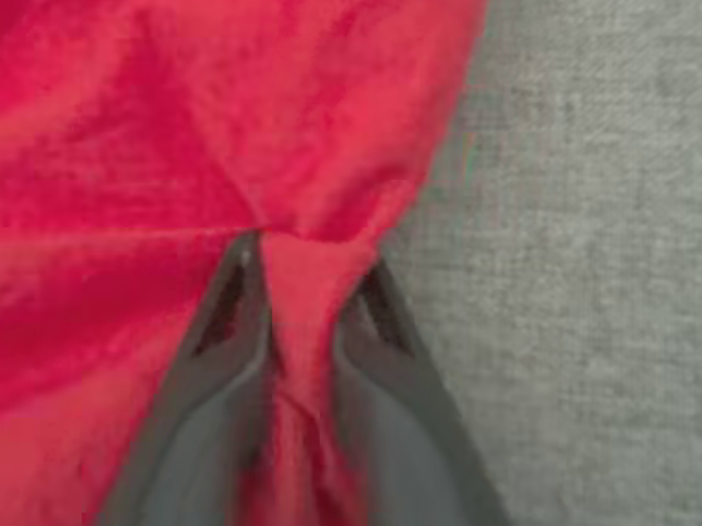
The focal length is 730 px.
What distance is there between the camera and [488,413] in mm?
99

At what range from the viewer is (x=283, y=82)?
9.5cm

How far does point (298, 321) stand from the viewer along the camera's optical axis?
8.7 cm

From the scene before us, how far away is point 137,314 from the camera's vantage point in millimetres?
104

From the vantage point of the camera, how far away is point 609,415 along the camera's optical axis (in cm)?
9.6

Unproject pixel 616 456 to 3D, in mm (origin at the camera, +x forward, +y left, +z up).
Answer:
(95, -31, -23)

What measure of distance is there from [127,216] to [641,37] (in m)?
0.08

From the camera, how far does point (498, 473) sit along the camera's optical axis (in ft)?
0.32

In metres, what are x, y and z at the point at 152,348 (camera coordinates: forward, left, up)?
(0.102, 0.028, -0.012)

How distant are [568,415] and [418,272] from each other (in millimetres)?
26

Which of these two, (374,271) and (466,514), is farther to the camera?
(374,271)

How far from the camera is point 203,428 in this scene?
71 millimetres

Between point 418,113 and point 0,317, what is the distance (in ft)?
0.21

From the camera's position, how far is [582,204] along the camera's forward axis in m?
0.10

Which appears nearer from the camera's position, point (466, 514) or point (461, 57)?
point (466, 514)

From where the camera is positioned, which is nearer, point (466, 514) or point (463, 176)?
point (466, 514)

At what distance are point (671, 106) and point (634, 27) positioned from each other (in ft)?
0.04

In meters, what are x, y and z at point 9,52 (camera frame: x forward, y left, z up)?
(0.104, 0.051, 0.032)

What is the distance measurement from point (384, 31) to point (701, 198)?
46 millimetres

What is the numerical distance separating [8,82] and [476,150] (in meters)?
0.07

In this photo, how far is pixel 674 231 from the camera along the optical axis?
99mm
